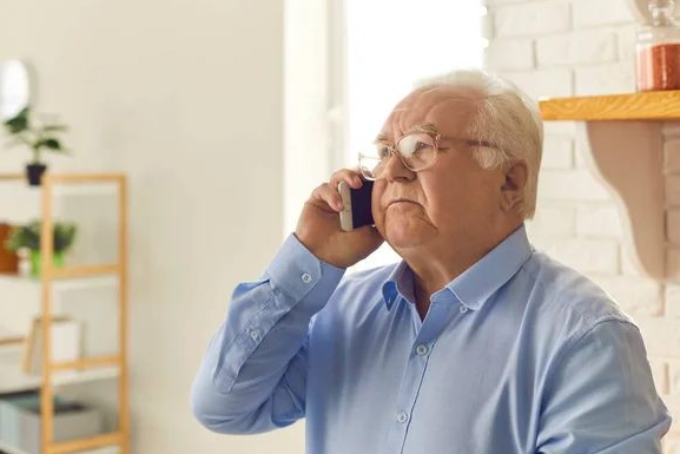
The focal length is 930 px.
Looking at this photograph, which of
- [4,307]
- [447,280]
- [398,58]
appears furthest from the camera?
[4,307]

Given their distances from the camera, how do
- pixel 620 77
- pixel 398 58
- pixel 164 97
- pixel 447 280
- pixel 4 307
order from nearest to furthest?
pixel 447 280, pixel 620 77, pixel 398 58, pixel 164 97, pixel 4 307

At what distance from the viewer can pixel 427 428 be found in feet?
4.26

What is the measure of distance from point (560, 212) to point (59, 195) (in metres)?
2.31

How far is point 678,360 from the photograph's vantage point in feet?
6.03

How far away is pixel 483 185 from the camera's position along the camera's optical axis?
1359 millimetres

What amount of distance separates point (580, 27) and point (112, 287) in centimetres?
213

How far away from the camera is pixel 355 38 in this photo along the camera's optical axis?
8.74 ft

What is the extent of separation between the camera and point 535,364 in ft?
4.09

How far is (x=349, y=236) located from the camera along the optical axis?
1.49m

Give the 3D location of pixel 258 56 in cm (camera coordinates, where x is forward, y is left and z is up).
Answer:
(274, 24, 50)

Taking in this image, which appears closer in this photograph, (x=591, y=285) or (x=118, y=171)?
(x=591, y=285)

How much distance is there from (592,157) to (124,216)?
6.20ft

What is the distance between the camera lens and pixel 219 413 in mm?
1523

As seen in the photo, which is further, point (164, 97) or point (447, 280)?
point (164, 97)

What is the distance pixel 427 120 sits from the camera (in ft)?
4.44

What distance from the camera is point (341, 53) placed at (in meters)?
2.69

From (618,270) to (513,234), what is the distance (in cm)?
63

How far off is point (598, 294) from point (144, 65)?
226 centimetres

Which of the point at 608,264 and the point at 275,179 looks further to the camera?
the point at 275,179

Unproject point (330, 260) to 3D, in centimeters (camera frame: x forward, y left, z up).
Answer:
(148, 1, -5)

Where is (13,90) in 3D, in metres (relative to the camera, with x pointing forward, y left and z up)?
(3.90, 1.36, 0.57)

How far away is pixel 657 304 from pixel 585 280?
0.62 metres
